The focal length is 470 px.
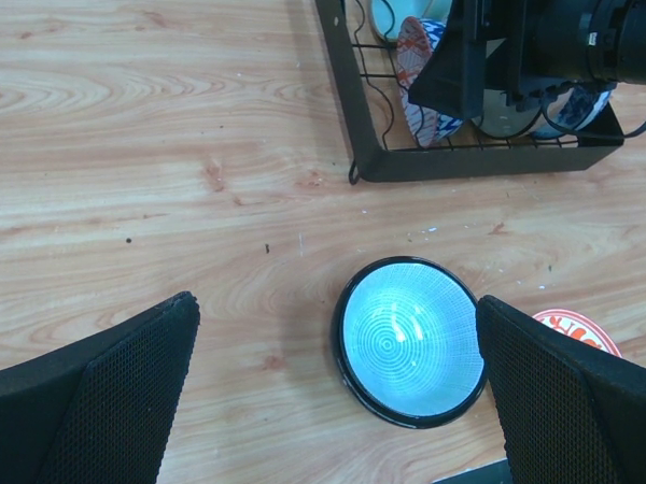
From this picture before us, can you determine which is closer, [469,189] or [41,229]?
[41,229]

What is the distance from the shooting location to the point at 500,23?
0.979 feet

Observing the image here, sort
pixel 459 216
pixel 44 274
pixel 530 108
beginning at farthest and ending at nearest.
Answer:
1. pixel 459 216
2. pixel 44 274
3. pixel 530 108

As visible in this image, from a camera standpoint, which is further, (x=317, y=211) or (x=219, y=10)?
(x=219, y=10)

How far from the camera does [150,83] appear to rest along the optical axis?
43.1 cm

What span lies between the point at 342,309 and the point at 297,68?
0.278 metres

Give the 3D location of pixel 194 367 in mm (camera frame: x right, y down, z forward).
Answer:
(-96, 94, 351)

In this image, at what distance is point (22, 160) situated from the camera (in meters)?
0.376

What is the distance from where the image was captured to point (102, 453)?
92 mm

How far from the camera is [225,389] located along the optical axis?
350mm

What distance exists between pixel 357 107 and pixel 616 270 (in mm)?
331

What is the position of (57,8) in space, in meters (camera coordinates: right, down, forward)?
(-0.247, -0.218, 0.436)

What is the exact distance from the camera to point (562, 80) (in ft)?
1.074

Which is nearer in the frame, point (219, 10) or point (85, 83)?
point (85, 83)

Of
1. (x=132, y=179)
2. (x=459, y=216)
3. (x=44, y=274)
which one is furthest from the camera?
(x=459, y=216)

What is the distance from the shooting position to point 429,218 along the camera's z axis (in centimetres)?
45.2

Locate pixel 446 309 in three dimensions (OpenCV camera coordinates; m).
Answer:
(0.095, 0.052, 0.357)

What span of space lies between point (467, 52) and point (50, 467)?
0.313m

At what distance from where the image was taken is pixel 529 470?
4.20 inches

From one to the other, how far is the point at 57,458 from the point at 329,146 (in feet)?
1.317

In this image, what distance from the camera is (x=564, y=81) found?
0.333 m

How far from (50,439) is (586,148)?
0.499 m

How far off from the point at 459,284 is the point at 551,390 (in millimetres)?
262
